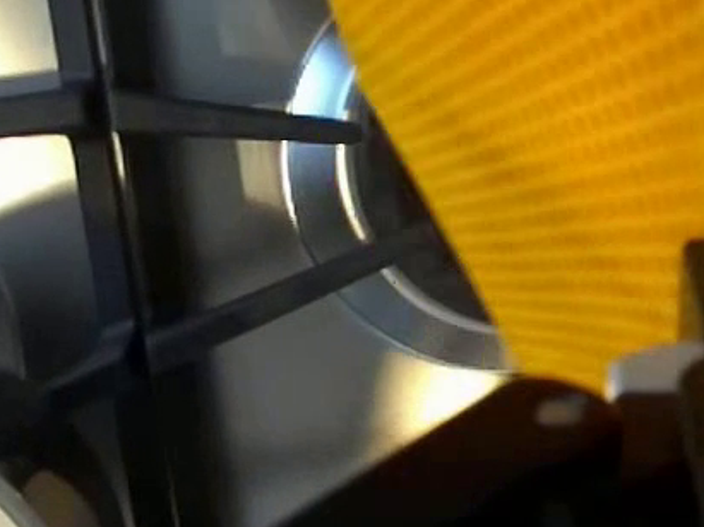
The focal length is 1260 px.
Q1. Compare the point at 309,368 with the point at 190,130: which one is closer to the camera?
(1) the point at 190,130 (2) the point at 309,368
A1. 1

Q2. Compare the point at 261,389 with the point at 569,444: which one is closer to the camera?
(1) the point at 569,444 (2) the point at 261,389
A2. 1

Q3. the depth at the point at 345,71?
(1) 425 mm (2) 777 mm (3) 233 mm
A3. 1

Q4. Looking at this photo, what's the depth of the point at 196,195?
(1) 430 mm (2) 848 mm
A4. 1

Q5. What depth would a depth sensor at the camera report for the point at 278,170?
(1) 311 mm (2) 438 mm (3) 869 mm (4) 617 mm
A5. 2

